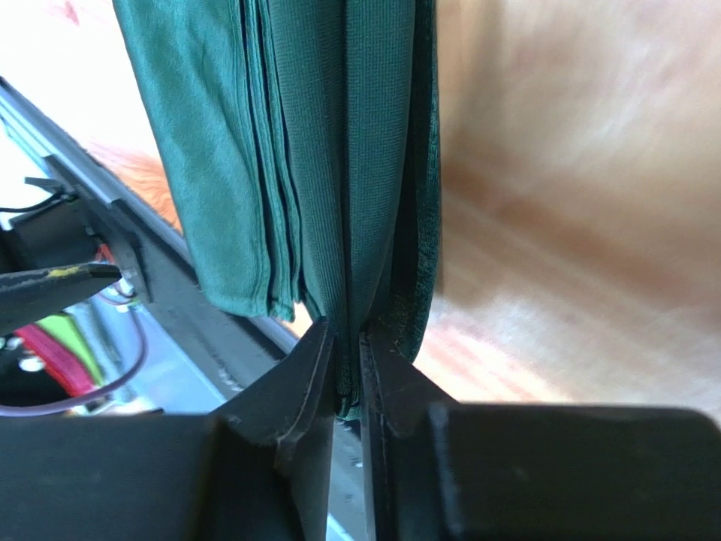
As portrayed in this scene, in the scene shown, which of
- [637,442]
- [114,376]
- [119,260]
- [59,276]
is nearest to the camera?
[637,442]

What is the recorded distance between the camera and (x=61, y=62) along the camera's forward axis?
1.085 feet

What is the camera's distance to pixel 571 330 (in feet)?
0.404

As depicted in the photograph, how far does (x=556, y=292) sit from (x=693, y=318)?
2.9 centimetres

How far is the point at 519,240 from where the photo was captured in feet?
0.400

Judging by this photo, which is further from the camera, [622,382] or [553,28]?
[622,382]

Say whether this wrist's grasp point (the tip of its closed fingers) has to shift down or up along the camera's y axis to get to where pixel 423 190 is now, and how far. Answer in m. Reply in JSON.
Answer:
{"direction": "up", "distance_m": 0.038}

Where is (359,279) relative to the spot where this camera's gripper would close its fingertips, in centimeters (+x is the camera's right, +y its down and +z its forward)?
(0.4, -1.4, -2.1)

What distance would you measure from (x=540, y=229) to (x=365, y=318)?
0.051m

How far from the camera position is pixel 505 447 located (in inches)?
1.27

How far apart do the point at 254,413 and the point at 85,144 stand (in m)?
0.388

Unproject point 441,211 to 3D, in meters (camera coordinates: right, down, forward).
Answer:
(0.023, -0.017, 0.137)

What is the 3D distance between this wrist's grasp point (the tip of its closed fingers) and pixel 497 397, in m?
0.055

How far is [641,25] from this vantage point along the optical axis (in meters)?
0.083

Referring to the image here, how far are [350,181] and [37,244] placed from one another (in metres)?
0.386

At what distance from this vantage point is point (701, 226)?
91mm

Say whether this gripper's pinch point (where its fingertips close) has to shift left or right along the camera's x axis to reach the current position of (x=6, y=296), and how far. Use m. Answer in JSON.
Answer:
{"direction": "left", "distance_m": 0.099}

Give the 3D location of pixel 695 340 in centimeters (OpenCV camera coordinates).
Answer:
(6.9, 1.4, 10.1)

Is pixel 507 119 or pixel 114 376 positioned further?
pixel 114 376

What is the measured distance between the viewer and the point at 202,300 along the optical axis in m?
0.333

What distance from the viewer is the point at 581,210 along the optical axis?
0.349ft

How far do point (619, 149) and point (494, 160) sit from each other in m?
0.029

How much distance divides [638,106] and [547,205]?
2.8 centimetres

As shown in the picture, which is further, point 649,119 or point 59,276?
point 59,276

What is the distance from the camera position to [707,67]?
0.079 metres

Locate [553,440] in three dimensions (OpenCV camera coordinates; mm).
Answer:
(13, 11, 33)

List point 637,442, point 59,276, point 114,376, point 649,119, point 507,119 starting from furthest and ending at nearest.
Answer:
point 114,376 → point 59,276 → point 507,119 → point 649,119 → point 637,442
